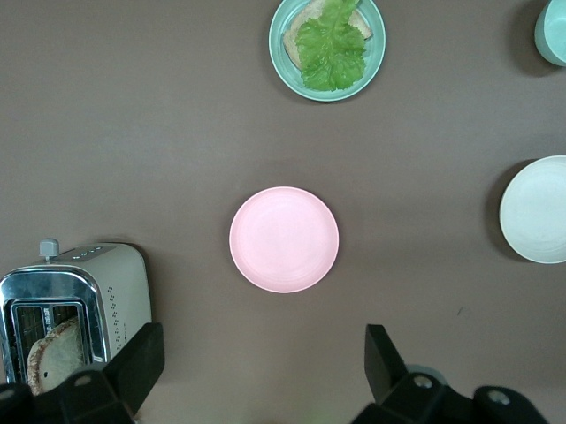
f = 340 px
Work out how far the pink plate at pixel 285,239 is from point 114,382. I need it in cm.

53.0 cm.

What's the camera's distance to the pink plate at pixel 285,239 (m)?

0.641 m.

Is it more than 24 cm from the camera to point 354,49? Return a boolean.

True

